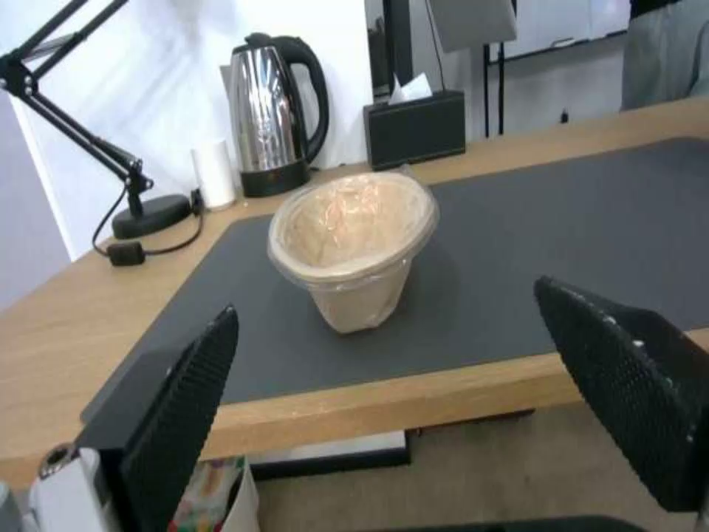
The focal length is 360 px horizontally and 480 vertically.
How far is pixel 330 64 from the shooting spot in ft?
2.550

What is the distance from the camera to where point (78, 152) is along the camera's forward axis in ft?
2.746

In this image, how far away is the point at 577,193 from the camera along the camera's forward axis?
0.465 m

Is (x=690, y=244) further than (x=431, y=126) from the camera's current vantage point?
No

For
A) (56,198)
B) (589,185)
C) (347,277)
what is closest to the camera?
(347,277)

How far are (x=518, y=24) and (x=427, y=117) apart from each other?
2158 mm

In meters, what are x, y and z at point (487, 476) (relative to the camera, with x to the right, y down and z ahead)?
(0.410, 0.470, 1.093)

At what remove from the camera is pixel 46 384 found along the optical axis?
32.4 centimetres

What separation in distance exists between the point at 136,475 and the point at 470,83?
2.884m

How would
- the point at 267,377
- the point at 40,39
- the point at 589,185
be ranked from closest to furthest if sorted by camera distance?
1. the point at 267,377
2. the point at 589,185
3. the point at 40,39

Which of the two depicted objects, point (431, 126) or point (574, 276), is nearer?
point (574, 276)

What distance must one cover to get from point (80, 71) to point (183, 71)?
224 mm

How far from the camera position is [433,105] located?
2.320 ft

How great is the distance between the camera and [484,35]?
5.427 feet

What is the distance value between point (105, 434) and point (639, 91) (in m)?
1.440

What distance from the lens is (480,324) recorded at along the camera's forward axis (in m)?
0.285

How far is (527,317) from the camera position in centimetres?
28.2

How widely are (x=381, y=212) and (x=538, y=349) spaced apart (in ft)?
0.618

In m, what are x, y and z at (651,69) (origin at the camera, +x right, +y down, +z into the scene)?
(0.853, -0.432, 1.022)

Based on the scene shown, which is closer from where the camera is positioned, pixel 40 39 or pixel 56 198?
pixel 40 39

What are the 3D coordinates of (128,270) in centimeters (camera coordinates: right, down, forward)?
(-32.7, -0.1, 52.2)

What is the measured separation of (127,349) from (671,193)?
0.605m

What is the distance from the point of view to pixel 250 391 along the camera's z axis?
26.9 cm
